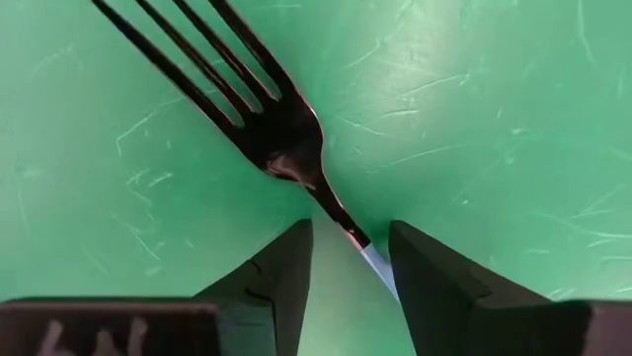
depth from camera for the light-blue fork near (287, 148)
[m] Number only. 0.081
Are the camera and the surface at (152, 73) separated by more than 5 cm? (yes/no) yes
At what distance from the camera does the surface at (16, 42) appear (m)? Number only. 0.071
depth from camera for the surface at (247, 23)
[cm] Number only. 7.3
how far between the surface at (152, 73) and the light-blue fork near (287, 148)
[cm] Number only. 3.6
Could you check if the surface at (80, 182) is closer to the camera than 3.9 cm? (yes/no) no
